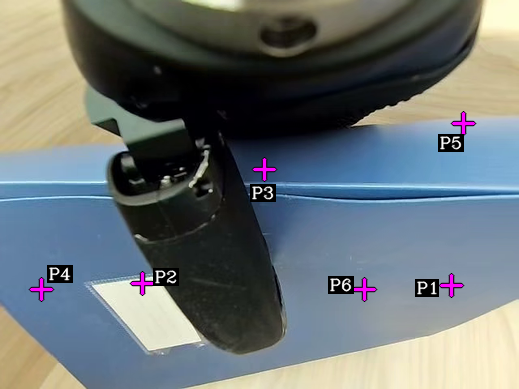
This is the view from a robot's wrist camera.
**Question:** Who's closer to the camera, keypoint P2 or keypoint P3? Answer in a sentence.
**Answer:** That would be keypoint P3.

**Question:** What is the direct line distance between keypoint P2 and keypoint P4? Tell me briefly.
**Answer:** Roughly 4.6 cm in a straight line.

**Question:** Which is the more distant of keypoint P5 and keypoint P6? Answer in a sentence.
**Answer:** Keypoint P6 is the farther one.

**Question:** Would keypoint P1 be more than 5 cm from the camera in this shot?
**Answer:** yes

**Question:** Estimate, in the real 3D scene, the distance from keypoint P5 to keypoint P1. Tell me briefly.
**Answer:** About 7.7 cm, straight-line.

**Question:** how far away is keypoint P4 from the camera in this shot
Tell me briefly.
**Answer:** Around 11.0 cm.

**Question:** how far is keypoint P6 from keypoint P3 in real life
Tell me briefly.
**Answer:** Roughly 8.2 cm.

